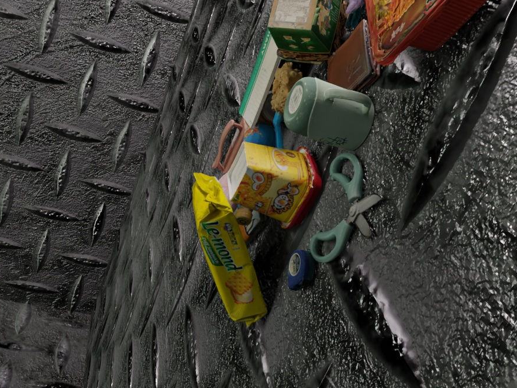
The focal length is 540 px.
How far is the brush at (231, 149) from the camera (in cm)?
121.8
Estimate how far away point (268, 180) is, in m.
0.810
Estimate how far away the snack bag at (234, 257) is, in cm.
91.6
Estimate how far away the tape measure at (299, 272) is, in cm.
79.6
